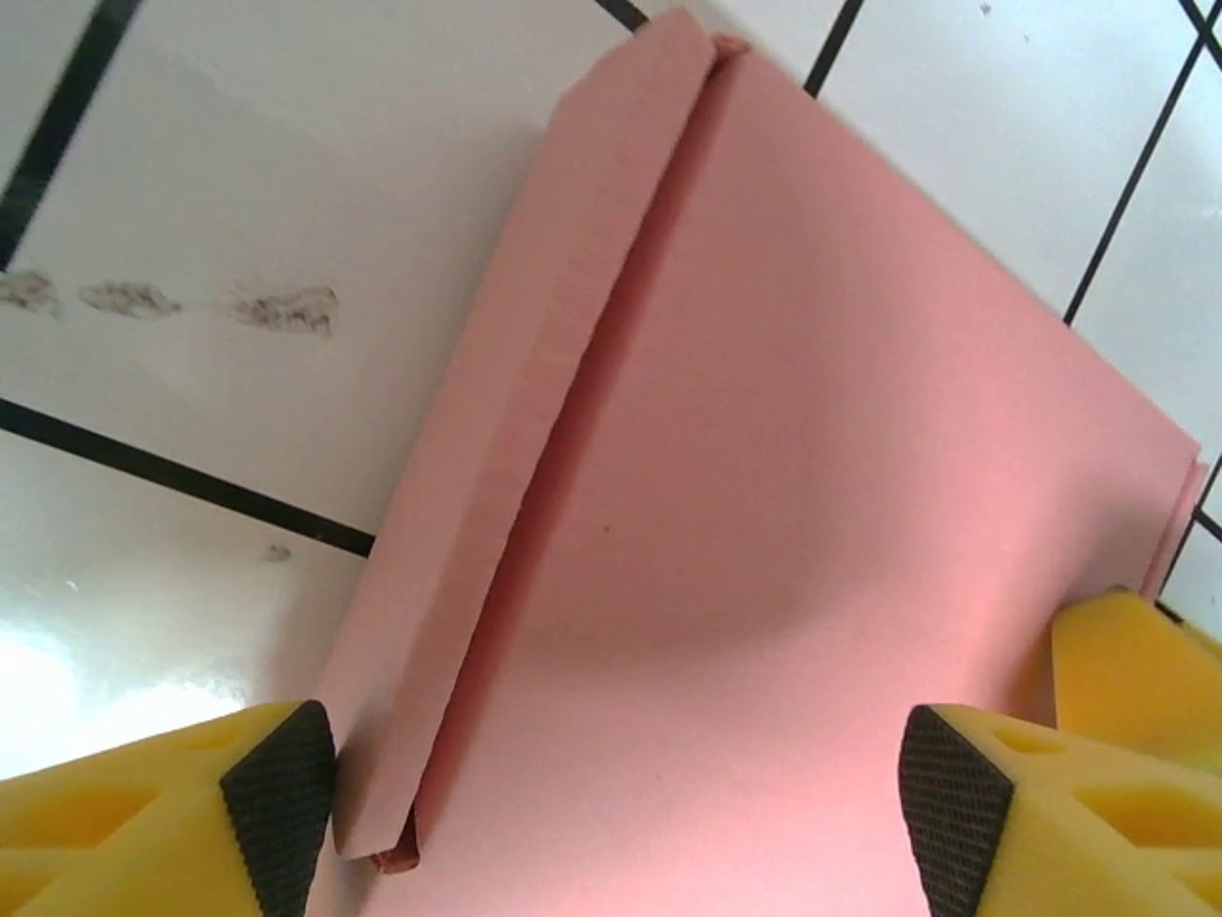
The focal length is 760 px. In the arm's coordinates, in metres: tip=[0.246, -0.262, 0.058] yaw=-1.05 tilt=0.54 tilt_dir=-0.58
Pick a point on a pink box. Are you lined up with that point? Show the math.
Pink box: at (764, 478)
Going straight down, the gripper lands at: (591, 709)
Offset right in the picture ≈ 0.028 m
Offset up in the picture ≈ 0.028 m
Picture right, in the arm's axes = (cos(yaw), sin(yaw)) = (cos(-1.05), sin(-1.05)) = (0.498, -0.867)
Picture up, in the arm's axes = (-sin(yaw), cos(yaw)) = (0.867, 0.498)
Move = offset right × picture right + offset up × picture up = 0.028 × (0.498, -0.867) + 0.028 × (0.867, 0.498) = (0.038, -0.010) m
Goal = tip + move = (0.246, -0.262) + (0.038, -0.010) = (0.284, -0.272) m
Length of the move = √(0.038² + (-0.010)²) = 0.039 m
Lined up (within 0.02 m)? 0.039 ≥ 0.02, so no
